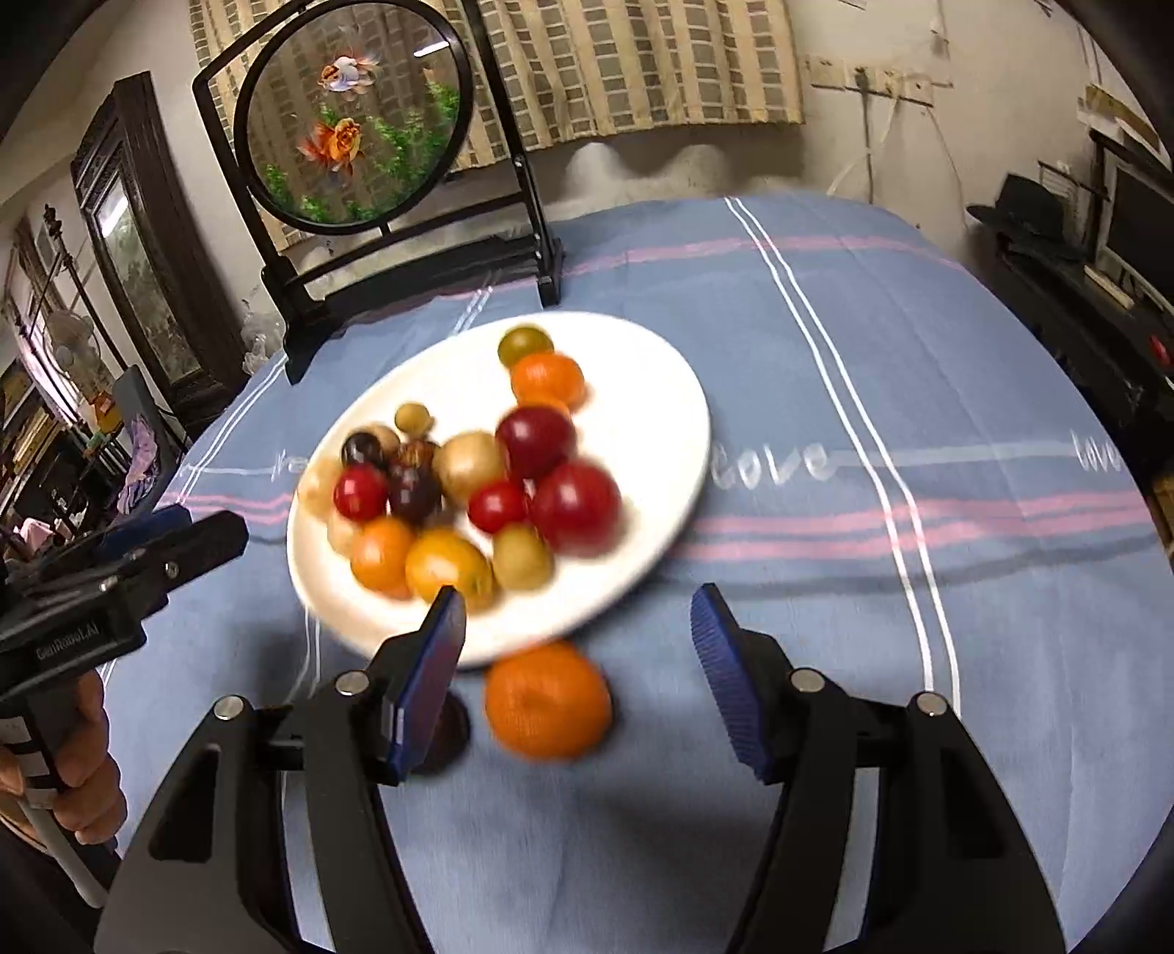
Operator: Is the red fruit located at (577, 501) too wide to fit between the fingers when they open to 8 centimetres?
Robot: no
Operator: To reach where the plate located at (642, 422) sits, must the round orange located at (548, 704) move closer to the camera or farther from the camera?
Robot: farther
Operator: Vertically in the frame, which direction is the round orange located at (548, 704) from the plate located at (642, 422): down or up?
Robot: down
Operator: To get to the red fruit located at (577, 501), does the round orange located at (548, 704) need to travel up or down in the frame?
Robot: up
